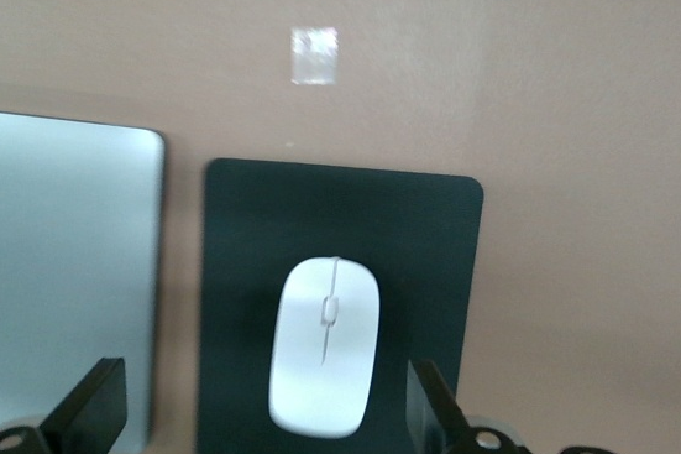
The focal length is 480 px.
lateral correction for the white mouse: right
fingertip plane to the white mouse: 10.9 cm
